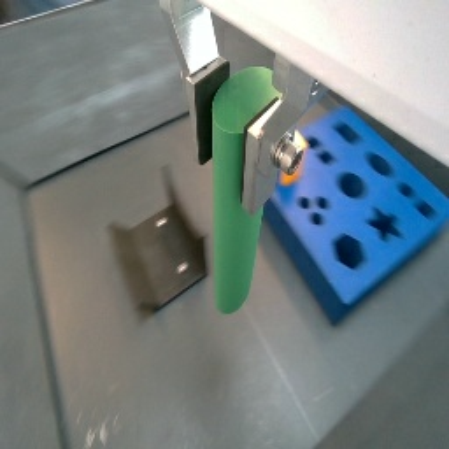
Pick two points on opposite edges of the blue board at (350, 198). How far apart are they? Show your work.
Actual size: about 23.0 cm
Edge pixels: (289, 252), (398, 156)
Size in the image = sqrt((398 - 289)^2 + (252 - 156)^2) = 145 px
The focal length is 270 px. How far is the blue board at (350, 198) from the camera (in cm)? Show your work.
Distance from the camera = focal length * actual size / size in the image = 270 * 23.0 / 145 = 42.8 cm
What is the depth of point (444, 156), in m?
0.060
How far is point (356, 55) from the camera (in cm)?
6.5
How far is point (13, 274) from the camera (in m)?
0.391
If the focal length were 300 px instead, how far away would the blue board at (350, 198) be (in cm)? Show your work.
Distance from the camera = focal length * actual size / size in the image = 300 * 23.0 / 145 = 47.6 cm
